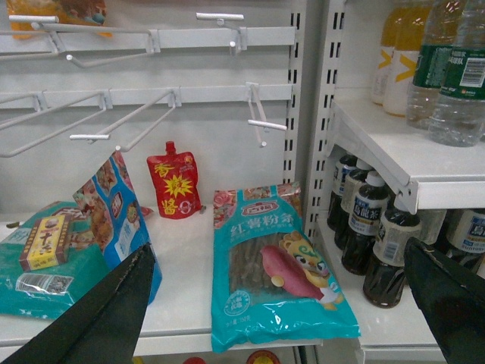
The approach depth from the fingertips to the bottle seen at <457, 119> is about 29.6 centimetres.
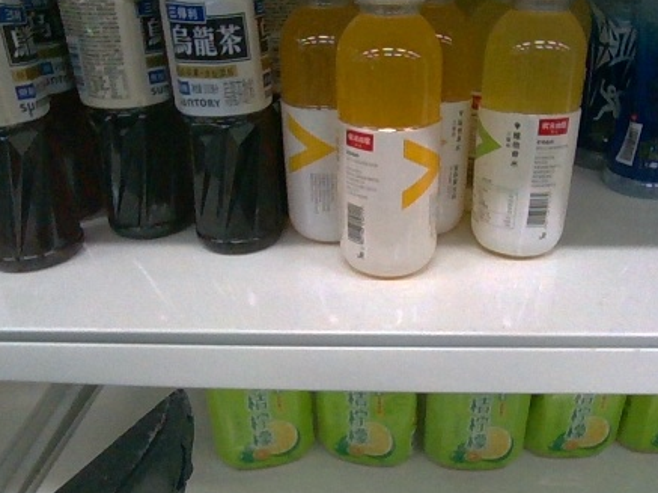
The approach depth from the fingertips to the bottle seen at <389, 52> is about 26.9 centimetres.
